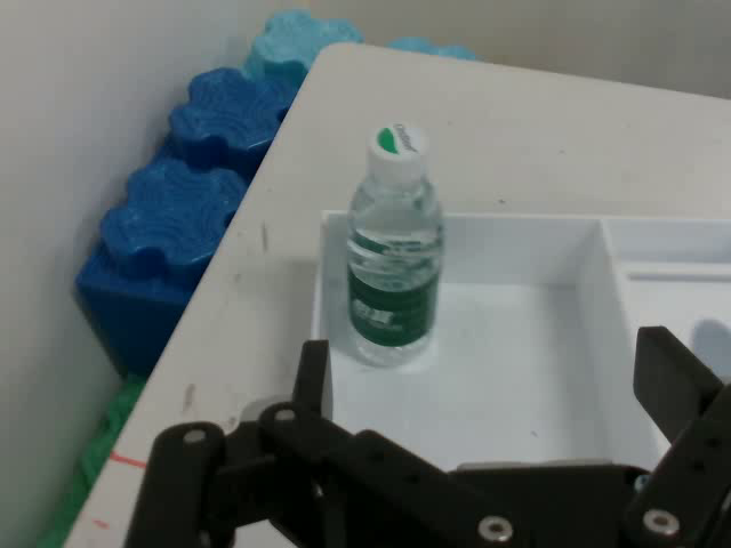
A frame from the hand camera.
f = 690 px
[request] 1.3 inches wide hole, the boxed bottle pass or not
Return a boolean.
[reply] false
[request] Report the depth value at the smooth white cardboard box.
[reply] approx. 18.9 inches
